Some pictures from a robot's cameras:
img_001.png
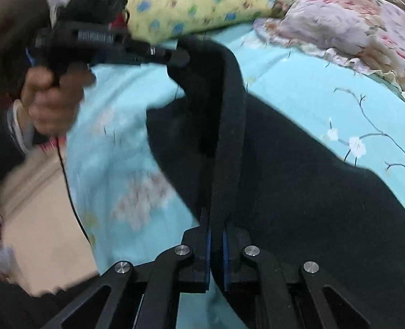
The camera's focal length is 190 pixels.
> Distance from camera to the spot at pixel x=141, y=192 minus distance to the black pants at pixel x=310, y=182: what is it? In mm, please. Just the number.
57
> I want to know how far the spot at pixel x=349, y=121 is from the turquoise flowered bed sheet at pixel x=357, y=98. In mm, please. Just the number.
65
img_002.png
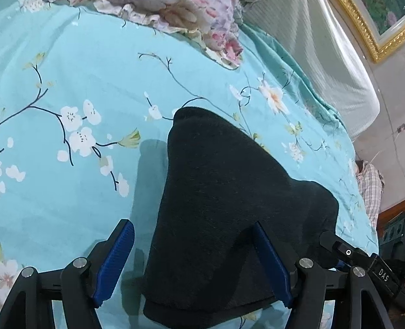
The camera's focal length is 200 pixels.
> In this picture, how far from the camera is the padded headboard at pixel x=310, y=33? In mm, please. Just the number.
454
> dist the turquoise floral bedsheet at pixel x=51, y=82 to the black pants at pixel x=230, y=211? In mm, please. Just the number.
203
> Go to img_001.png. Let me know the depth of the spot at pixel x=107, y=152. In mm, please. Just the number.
251
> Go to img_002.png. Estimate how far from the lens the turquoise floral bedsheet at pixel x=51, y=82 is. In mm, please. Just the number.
146
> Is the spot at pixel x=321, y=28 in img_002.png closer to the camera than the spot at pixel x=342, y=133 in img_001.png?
nope
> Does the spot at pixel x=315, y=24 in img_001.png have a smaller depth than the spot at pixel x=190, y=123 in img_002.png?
nope
